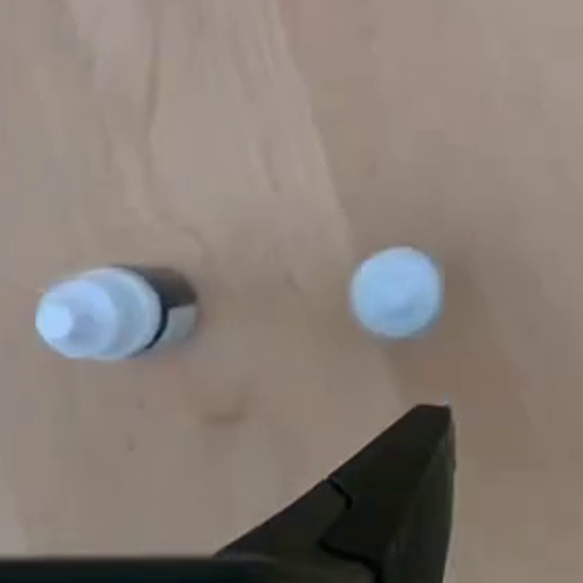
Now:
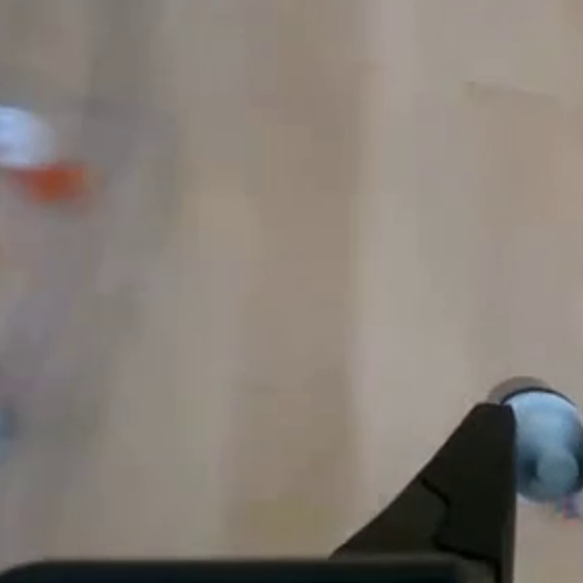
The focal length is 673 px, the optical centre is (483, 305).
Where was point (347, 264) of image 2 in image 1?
out of view
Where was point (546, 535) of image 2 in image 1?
[111, 419]
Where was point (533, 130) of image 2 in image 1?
out of view
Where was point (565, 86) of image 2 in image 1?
out of view
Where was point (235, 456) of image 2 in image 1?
out of view
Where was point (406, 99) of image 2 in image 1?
out of view
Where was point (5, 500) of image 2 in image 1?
out of view
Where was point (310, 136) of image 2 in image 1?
out of view
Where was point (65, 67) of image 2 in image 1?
out of view
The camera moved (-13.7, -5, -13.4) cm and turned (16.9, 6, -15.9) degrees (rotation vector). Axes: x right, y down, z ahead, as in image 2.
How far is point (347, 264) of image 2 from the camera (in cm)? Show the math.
In image 1: out of view, so can't triangulate
Depth by eye ≈ 27.3 cm
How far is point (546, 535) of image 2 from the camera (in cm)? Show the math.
In image 1: (111, 419)
Lens distortion: small
With the camera's turn undone = (111, 419) rotated by (-16.9, -6, 15.9) degrees = (-71, 515)
Parallax in x = -71 - 546 = -617 px
Pixels from centre = -71 - 483 = -554 px
Depth = (focal length · move right - pixels from centre · move ahead) / parallax = (673 · (-13.7) - (-554) · (-13.4)) / (-617) = (-9220.1 - 7423.6) / (-617) = -16643.7 / (-617) = 27.0 cm
